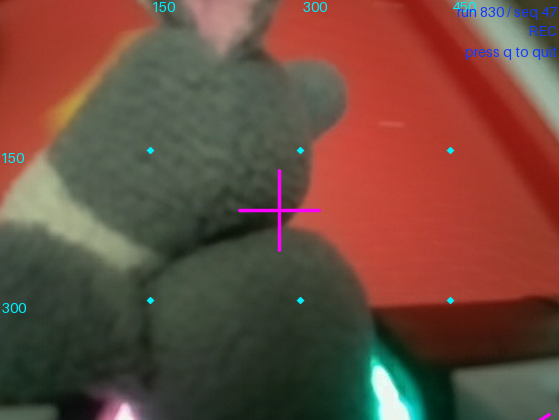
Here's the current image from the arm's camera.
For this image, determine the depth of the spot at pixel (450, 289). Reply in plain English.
Roughly 0.196 meters.
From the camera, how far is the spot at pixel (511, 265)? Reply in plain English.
Roughly 0.201 meters.
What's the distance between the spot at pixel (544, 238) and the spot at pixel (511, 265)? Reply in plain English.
Close to 0.020 meters.
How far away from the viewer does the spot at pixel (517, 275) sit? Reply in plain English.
About 0.201 meters.
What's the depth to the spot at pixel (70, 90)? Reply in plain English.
Its depth is about 0.186 meters.
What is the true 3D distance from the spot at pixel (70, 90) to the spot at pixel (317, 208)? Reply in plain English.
Just about 0.112 meters.
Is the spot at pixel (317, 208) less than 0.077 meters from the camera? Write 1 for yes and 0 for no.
0
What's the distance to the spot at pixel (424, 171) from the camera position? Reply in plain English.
Close to 0.203 meters.
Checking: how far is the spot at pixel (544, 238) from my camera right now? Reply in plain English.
Its depth is about 0.205 meters.
